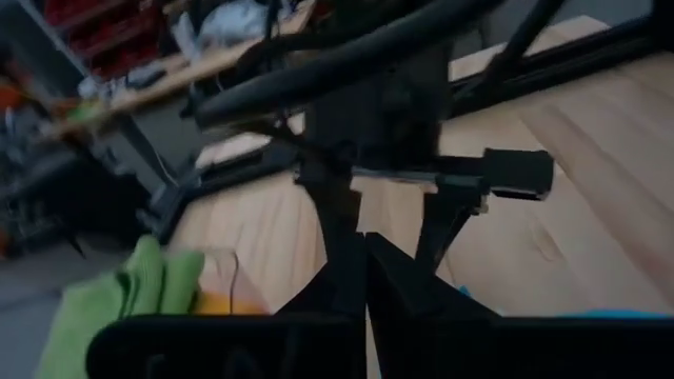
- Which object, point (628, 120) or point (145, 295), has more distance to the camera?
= point (628, 120)
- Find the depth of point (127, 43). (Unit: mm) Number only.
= 3740
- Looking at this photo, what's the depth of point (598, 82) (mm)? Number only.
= 425
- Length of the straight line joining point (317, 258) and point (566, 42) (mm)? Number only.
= 457
